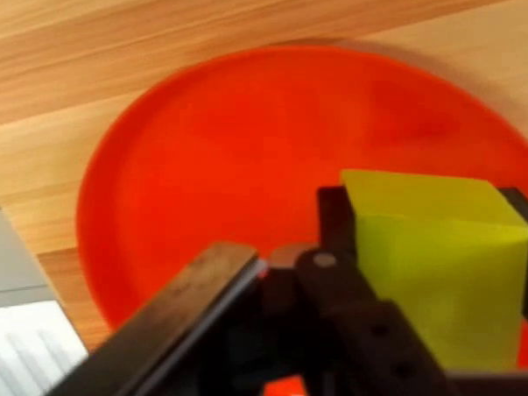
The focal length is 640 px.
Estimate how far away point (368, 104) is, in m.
0.211
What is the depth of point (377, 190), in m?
0.154
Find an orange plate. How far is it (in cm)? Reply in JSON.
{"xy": [243, 134], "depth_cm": 22.9}
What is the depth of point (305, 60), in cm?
20.0
